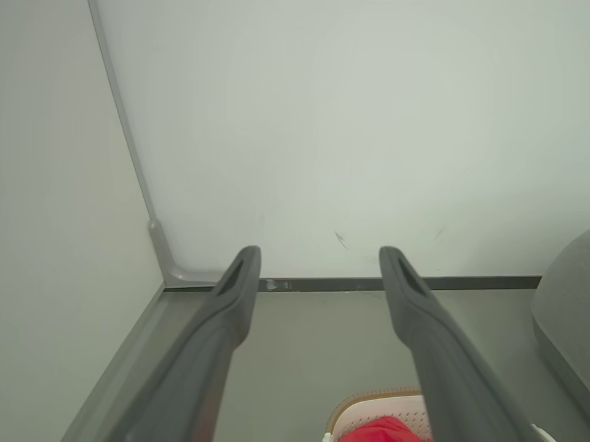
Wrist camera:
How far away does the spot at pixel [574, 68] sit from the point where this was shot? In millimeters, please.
~573 mm
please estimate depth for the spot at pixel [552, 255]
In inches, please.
~30.3 in
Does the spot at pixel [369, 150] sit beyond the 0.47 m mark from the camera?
yes
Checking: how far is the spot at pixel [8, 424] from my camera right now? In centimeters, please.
~39.9 cm
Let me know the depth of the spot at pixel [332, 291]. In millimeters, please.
~877 mm
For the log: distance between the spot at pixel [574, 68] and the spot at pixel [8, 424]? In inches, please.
~46.5 in
